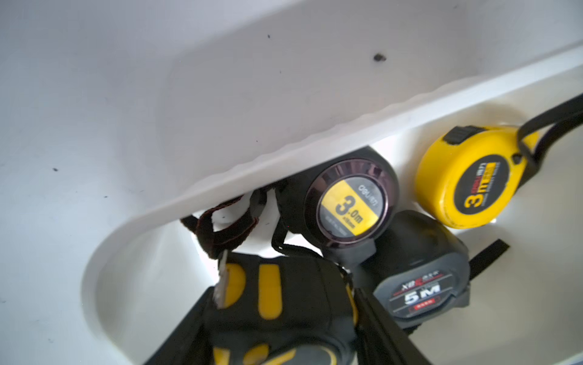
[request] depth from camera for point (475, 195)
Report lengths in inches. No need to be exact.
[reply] Around 5 in.
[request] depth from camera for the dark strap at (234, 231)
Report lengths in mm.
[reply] Around 134 mm.
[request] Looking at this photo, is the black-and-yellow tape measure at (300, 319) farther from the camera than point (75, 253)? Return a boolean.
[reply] False
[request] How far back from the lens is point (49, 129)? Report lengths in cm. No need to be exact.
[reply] Around 12 cm.
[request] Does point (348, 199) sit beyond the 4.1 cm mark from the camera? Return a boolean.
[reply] True
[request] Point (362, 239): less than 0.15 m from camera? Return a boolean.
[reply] True
